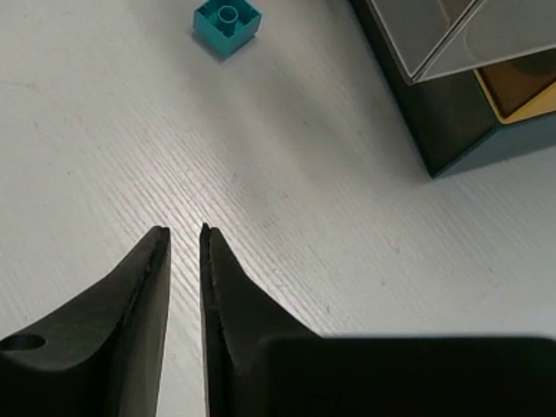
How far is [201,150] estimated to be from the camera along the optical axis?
348 mm

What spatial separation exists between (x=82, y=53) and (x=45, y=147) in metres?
0.070

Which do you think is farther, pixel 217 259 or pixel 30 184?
pixel 30 184

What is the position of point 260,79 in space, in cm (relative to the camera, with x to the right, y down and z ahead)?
(-1.2, -8.5, 37.1)

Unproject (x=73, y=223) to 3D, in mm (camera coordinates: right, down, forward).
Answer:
(-119, 9, 318)

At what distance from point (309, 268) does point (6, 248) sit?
0.577 ft

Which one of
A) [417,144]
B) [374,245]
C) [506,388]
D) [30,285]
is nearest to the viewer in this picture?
[506,388]

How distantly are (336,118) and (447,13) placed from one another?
20.0 centimetres

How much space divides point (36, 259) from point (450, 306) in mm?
243

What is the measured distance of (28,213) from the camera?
314 mm

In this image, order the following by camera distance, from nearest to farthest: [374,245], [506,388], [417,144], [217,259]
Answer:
1. [506,388]
2. [217,259]
3. [374,245]
4. [417,144]

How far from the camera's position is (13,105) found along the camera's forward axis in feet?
1.087

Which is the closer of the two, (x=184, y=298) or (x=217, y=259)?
(x=217, y=259)

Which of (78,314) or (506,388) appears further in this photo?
(78,314)

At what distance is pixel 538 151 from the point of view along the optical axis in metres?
0.396

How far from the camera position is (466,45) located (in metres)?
0.183

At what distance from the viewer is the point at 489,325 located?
1.153ft

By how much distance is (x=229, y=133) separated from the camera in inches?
13.99

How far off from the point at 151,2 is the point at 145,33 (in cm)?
2.6

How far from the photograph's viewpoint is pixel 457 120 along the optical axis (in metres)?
0.326

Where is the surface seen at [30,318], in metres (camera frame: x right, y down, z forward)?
(-0.135, 0.061, 0.298)

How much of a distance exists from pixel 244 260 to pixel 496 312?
0.503ft

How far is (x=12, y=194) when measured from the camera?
31.5cm
